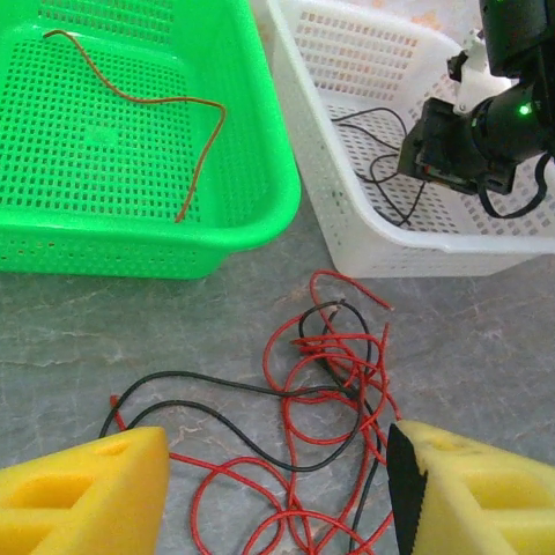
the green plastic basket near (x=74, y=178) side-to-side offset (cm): left: 16.8
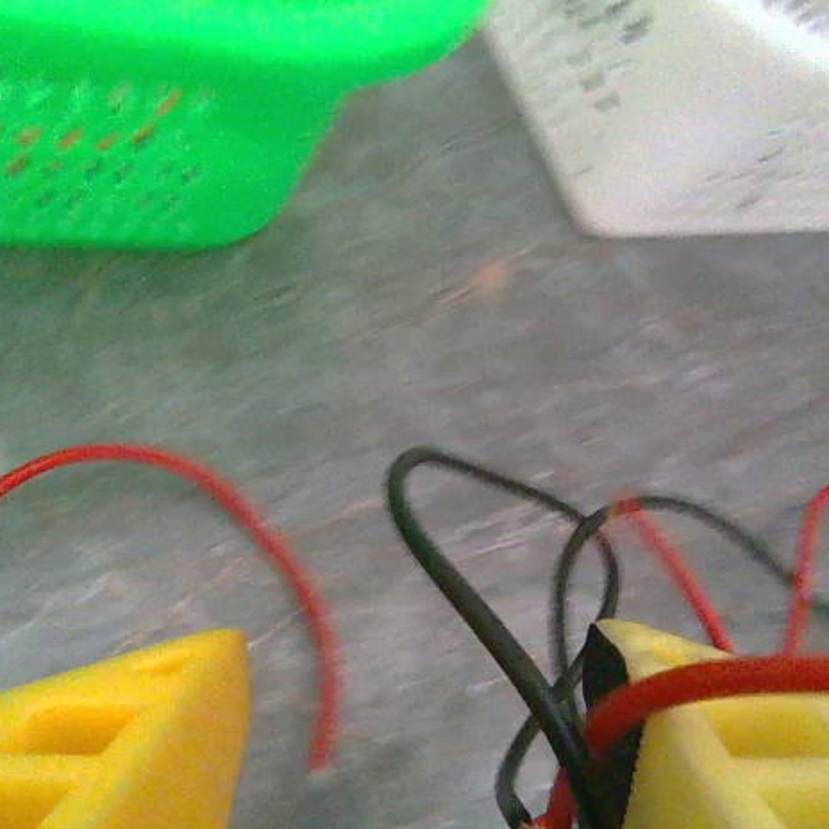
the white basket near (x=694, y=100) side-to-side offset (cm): right: 7.4
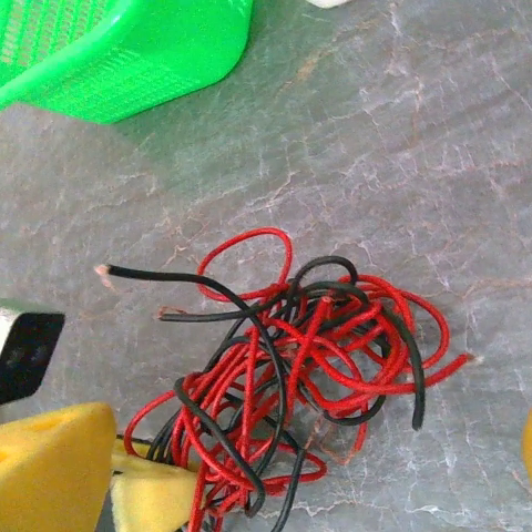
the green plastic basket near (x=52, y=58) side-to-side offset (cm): left: 16.0
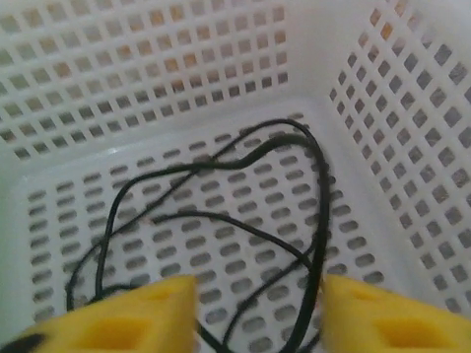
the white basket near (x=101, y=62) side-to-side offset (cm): left: 8.1
